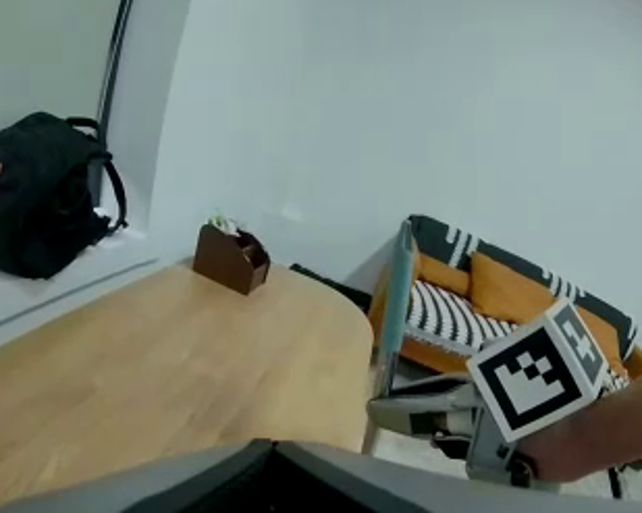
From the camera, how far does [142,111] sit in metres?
0.832

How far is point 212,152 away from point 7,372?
1020 millimetres

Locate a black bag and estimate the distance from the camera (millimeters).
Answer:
[38, 192], 464 millimeters

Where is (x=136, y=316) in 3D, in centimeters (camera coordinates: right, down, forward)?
(-31.9, 10.1, 47.8)

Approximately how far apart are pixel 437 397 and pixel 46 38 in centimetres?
109.6

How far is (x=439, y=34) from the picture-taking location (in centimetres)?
149.8

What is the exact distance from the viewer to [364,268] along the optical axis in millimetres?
1905

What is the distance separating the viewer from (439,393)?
10.84 inches

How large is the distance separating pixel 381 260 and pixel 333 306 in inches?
44.82

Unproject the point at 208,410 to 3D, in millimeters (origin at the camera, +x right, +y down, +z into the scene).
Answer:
(-144, 203, 365)

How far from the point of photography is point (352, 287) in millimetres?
1950

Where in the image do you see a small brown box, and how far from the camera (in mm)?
(233, 254), 665 mm

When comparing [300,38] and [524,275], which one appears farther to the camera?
[524,275]

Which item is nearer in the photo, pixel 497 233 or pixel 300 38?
pixel 300 38

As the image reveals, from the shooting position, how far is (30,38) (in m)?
0.504

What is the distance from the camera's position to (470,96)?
1.551 metres

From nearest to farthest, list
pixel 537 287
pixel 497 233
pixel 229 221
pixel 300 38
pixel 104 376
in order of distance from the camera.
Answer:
1. pixel 104 376
2. pixel 229 221
3. pixel 300 38
4. pixel 537 287
5. pixel 497 233

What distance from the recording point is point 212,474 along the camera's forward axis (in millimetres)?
71

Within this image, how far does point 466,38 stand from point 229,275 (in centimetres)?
173.7
